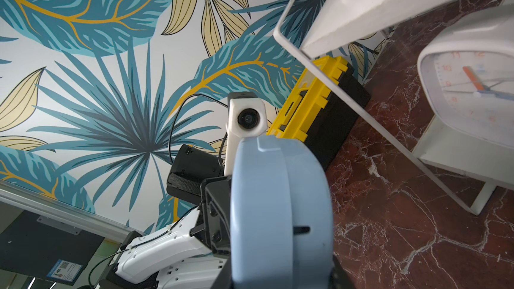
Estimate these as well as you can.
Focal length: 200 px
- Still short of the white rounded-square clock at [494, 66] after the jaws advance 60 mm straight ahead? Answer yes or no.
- Yes
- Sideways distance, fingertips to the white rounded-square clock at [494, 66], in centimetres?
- The off-center distance of the white rounded-square clock at [494, 66] from the gripper centerline is 14.3 cm to the right.
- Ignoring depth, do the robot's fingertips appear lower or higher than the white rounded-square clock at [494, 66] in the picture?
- The robot's fingertips are lower in the picture.
